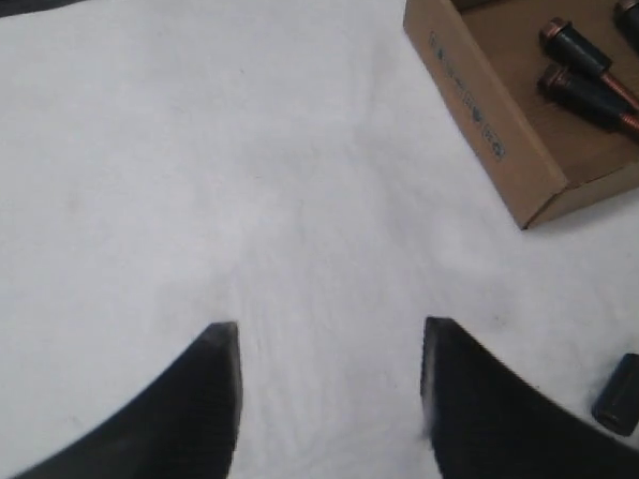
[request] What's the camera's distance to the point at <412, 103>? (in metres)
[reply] Around 0.322 metres.
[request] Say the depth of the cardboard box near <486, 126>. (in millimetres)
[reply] Around 277 millimetres.
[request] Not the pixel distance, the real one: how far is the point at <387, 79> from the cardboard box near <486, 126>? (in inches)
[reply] Around 3.1 inches.
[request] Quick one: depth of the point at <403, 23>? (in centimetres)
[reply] Around 33.1 centimetres.
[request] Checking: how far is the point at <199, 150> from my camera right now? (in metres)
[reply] Around 0.307 metres.
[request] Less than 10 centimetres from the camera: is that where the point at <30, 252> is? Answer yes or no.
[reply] No.
